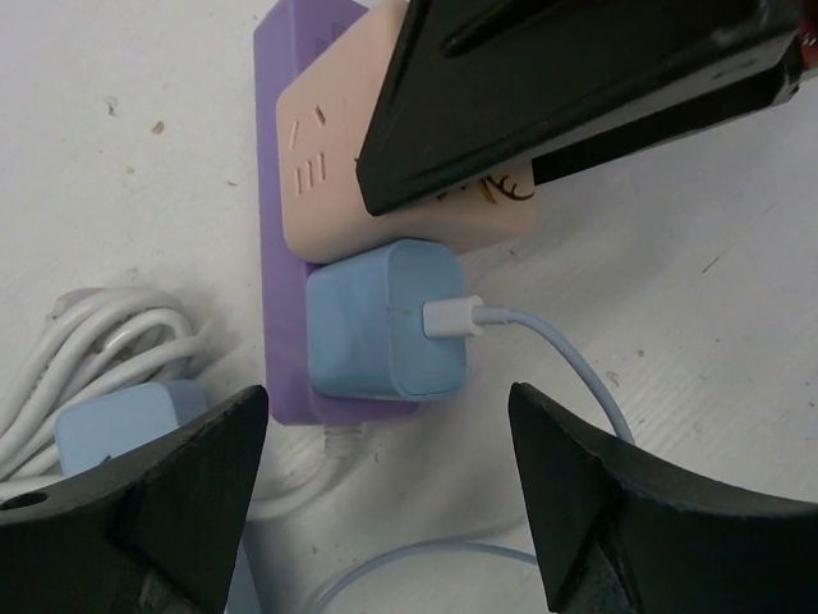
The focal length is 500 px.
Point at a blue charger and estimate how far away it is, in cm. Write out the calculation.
Pixel: (371, 351)
Endpoints: (383, 247), (388, 397)
Apparent size = √((388 - 383)² + (397 - 247)²) = 150 px
True size ≈ 4.0 cm
Distance from the camera = focal length × true size / apparent size = 500 × 4.0 / 150 = 13.3 cm
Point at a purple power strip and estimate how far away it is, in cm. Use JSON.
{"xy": [299, 28], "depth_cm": 18.1}
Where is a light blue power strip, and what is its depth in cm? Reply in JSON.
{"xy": [106, 427], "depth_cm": 16.6}
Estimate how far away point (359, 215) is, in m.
0.12
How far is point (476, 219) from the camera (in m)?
0.13
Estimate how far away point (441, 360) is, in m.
0.13
